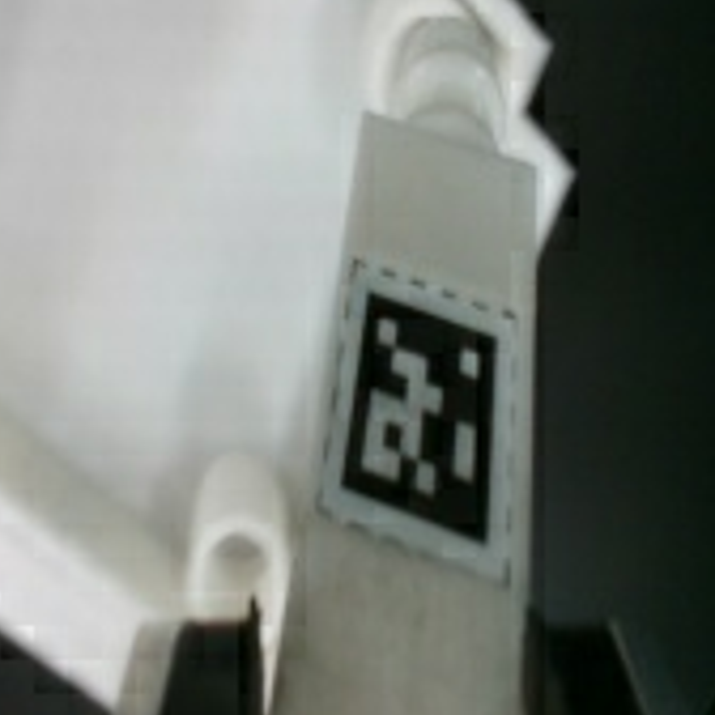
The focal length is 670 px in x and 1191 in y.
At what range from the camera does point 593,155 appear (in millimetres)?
240

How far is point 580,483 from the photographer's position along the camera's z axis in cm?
27.5

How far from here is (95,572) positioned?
0.792ft

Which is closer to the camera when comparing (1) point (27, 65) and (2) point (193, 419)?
(1) point (27, 65)

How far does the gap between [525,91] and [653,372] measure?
0.091 meters

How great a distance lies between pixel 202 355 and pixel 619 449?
165mm

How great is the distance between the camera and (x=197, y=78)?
0.707ft

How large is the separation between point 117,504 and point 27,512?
0.030 m

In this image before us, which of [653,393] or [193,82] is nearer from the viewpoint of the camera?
[193,82]

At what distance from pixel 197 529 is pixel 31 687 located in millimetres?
83

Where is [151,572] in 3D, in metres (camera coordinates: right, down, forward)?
(-0.077, 0.045, 0.251)

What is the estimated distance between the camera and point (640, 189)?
0.246m

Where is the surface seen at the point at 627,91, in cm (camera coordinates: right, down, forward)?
(9.5, -5.3, 23.6)

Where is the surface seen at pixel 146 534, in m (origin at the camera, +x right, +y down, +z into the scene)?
(-0.079, 0.037, 0.253)

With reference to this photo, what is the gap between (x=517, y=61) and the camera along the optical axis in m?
0.218

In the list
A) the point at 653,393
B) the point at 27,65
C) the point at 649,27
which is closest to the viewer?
the point at 27,65

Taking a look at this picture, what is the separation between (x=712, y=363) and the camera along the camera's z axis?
26.8cm

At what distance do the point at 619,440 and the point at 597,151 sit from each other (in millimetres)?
71

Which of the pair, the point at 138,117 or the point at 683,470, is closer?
the point at 138,117

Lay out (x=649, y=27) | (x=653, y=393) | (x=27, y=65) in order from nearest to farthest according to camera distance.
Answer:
(x=27, y=65) → (x=649, y=27) → (x=653, y=393)

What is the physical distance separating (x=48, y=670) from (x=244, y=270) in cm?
12.5

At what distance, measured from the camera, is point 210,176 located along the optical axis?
22.4 cm

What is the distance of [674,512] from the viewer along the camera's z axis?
28.4 cm
